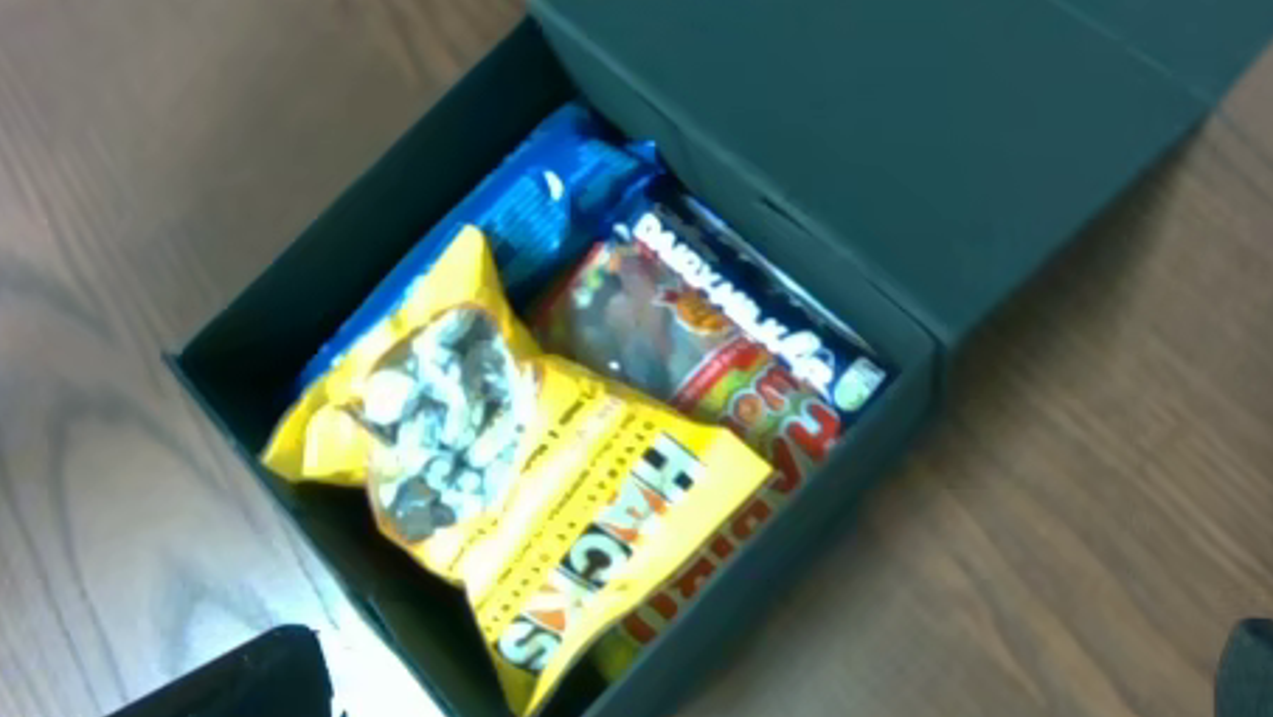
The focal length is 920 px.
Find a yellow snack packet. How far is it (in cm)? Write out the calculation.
Location: (552, 490)
Edge pixels: (369, 330), (644, 596)
Size in the image = √((644 − 369)² + (596 − 330)²) = 383 px
Actual size ≈ 13.7 cm
Depth = focal length × actual size / size in the image = 920 × 13.7 / 383 = 32.9 cm
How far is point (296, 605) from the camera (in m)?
0.367
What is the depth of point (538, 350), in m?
0.321
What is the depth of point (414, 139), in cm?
32.4
